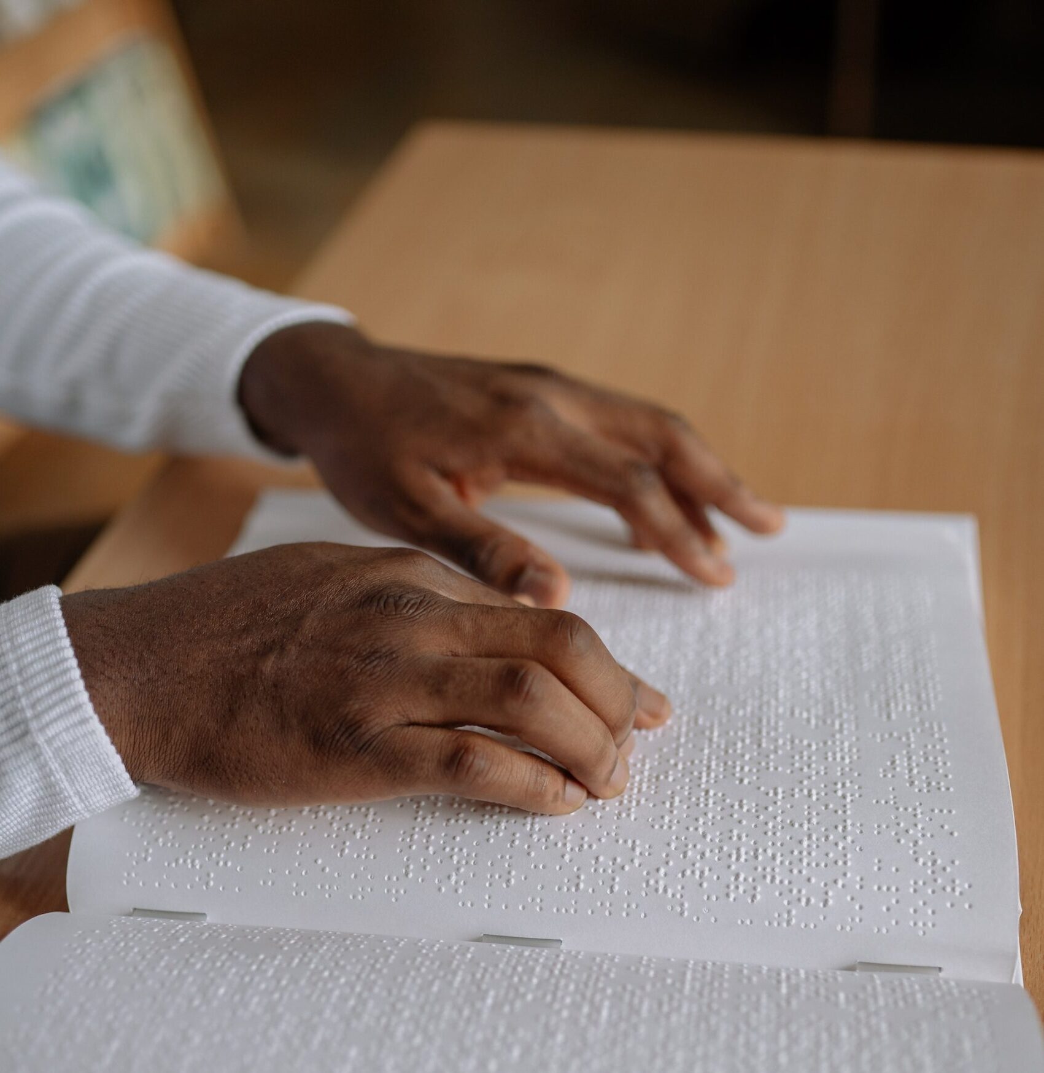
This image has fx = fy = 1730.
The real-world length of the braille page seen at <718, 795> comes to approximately 11.0 inches.
